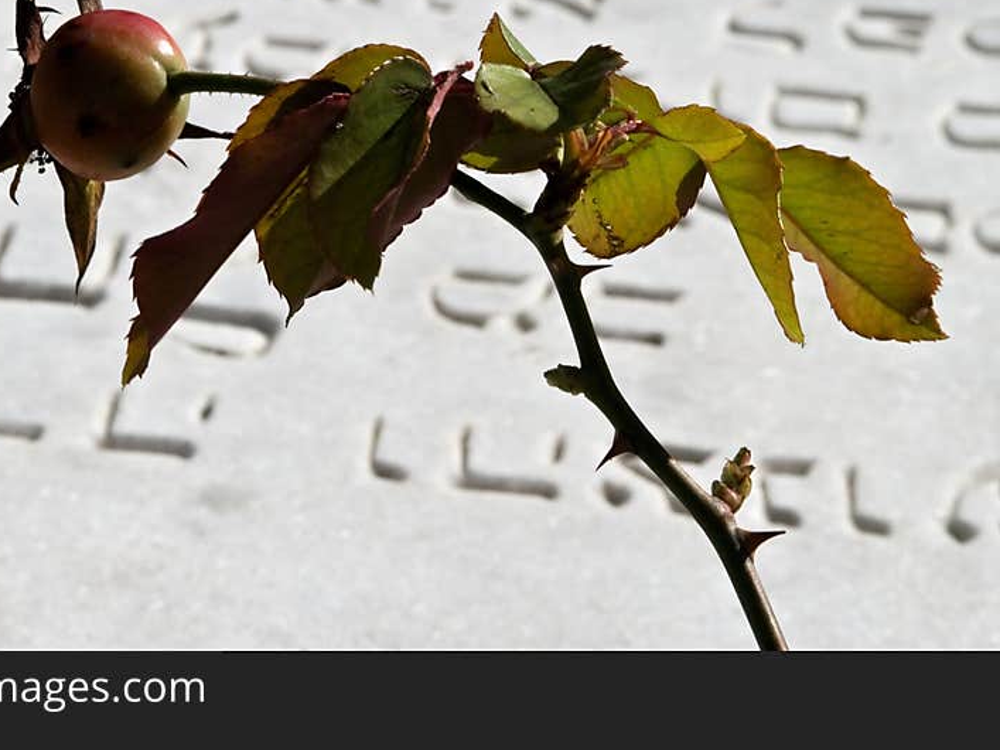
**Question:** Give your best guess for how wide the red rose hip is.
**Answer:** Approximately 1.8 centimeters

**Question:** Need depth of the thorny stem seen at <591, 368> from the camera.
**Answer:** Approximately 32.1 centimeters

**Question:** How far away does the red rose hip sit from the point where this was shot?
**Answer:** Approximately 30.8 centimeters

